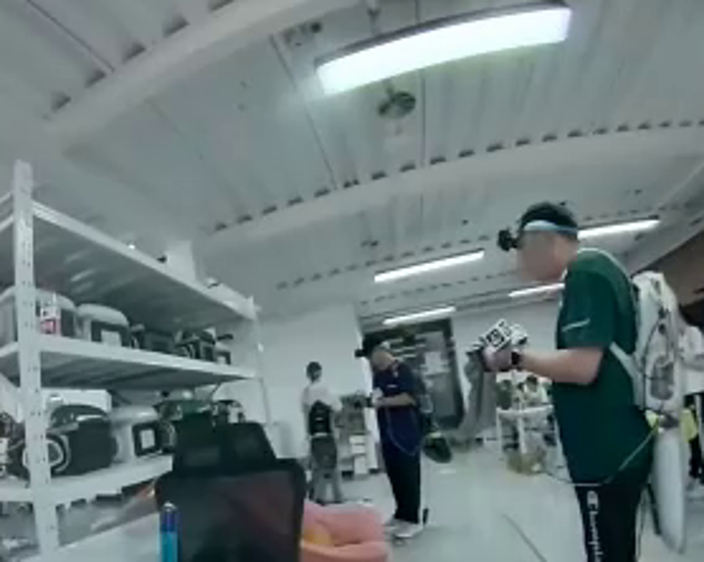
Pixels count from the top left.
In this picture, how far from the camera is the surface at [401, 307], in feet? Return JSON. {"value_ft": 18}
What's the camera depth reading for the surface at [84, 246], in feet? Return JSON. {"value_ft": 4}
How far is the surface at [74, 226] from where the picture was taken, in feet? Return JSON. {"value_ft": 3}
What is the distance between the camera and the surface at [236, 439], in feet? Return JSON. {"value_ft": 4}
